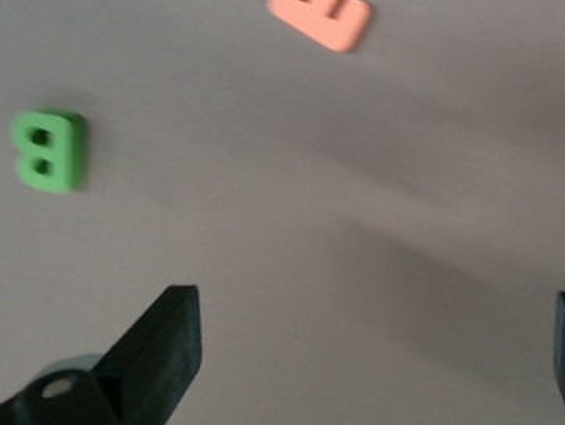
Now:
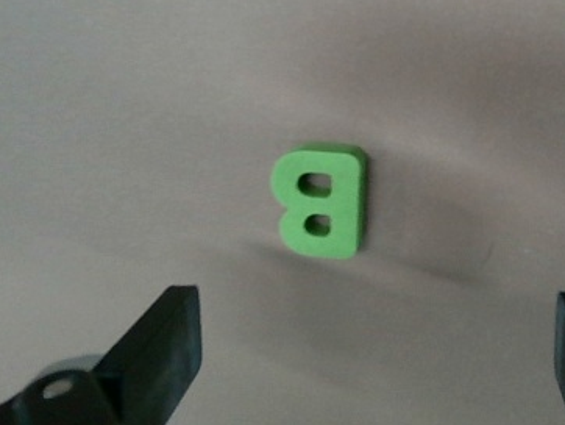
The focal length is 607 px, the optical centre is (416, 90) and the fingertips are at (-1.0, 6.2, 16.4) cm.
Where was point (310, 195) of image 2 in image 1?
[36, 144]
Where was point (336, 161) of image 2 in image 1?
[52, 121]
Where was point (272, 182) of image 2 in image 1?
[9, 132]
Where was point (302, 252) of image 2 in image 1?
[34, 186]
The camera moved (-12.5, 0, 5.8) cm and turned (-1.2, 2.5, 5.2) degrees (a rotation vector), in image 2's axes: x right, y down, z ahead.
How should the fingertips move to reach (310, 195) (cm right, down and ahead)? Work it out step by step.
Match in image 1: (36, 144)
Lens distortion: small
With the camera's turn undone = (36, 144) rotated by (1.2, -2.5, -5.2) degrees = (5, 169)
Parallax in x = 5 - 310 = -305 px
Pixels from centre = 5 - 416 = -411 px
Depth = (focal length * move right - pixels from centre * move ahead) / parallax = (607 * (-12.5) - (-411) * 5.8) / (-305) = (-7587.5 - (-2383.8)) / (-305) = -5203.7 / (-305) = 17.1 cm
Right of the camera = (x - centre x) * depth / focal length = (310 - 416) * 17.1 / 607 = -3.0 cm
Down from the camera = (y - centre y) * depth / focal length = (195 - 90) * 17.1 / 607 = 3.0 cm
Offset = (right, down, depth) - fingertips = (-3.0, 3.0, 17.1) - (-1.0, 6.2, 16.4) = (-2.0, -3.2, 0.7) cm
Between the fingers? no
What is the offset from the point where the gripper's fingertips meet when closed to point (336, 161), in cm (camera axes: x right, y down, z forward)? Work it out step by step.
Match in image 1: (52, 121)
Lens distortion: small
With the camera's turn undone = (52, 121) rotated by (1.2, -2.5, -5.2) degrees = (19, 144)
Parallax in x = 19 - 336 = -317 px
Pixels from centre = 19 - 416 = -397 px
Depth = (focal length * move right - pixels from centre * move ahead) / parallax = (607 * (-12.5) - (-397) * 5.8) / (-317) = (-7587.5 - (-2302.6)) / (-317) = -5284.9 / (-317) = 16.7 cm
Right of the camera = (x - centre x) * depth / focal length = (336 - 416) * 16.7 / 607 = -2.2 cm
Down from the camera = (y - centre y) * depth / focal length = (161 - 90) * 16.7 / 607 = 2.0 cm
Offset = (right, down, depth) - fingertips = (-2.2, 2.0, 16.7) - (-1.0, 6.2, 16.4) = (-1.2, -4.2, 0.3) cm
Between the fingers? no
